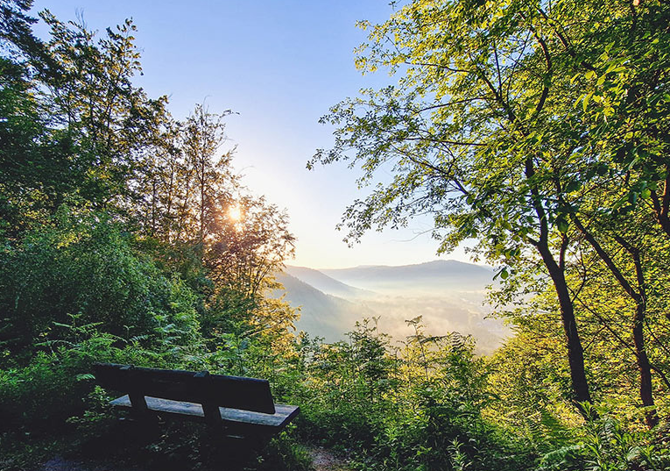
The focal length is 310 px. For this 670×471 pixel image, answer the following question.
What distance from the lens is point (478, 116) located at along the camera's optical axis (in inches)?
351

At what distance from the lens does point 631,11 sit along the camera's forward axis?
627cm

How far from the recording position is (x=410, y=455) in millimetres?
4324

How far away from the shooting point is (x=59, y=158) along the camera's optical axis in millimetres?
10415

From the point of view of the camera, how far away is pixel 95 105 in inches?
566

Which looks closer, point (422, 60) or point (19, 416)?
point (19, 416)

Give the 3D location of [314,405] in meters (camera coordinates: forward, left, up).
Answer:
(5.36, 0.40, -2.96)

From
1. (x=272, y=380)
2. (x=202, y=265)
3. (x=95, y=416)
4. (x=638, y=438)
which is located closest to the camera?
(x=638, y=438)

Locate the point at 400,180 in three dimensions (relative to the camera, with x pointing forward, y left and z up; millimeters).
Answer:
(9974, -1884, 1667)

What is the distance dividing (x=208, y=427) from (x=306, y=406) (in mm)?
1790

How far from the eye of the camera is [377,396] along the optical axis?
580 centimetres

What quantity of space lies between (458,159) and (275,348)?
8352 mm

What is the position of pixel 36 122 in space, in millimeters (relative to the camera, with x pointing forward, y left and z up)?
(10032, 10687, 4022)

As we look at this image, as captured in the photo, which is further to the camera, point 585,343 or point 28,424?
point 585,343

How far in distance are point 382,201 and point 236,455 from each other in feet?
25.6

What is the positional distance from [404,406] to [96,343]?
224 inches

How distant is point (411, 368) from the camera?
6.40 metres

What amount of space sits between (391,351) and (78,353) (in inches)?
238

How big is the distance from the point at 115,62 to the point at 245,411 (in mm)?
18224

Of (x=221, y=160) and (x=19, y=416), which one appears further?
(x=221, y=160)

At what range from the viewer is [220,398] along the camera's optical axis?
345cm

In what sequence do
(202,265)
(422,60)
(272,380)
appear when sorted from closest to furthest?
(272,380)
(422,60)
(202,265)

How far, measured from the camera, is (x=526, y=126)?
5538 millimetres
